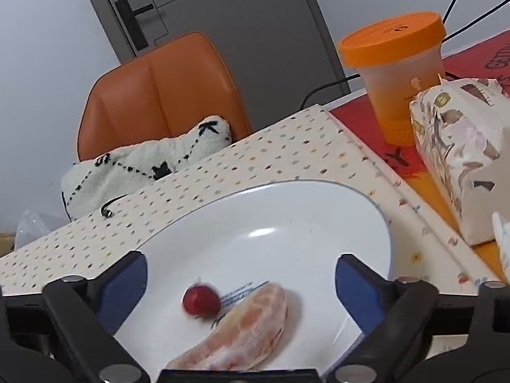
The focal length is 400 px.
To reach the red fruit @ (202, 301), which way would the white plate @ (286, 233) need to slide across the image, right or left? left
Is the width of the red fruit @ (202, 301) smaller than 4 cm? Write 1 for yes and 0 for no. 1
If the orange-lidded cup @ (396, 56) marks the destination, how far should the red fruit @ (202, 301) travel left/right, up/down and forward/back as the camera sees it? (Unit: centimeters) right 14.5 cm, up 16.8 cm and forward 5.3 cm
As seen in the frame, should the red fruit @ (202, 301) be carried up or down to reach the white plate @ (286, 233)? up
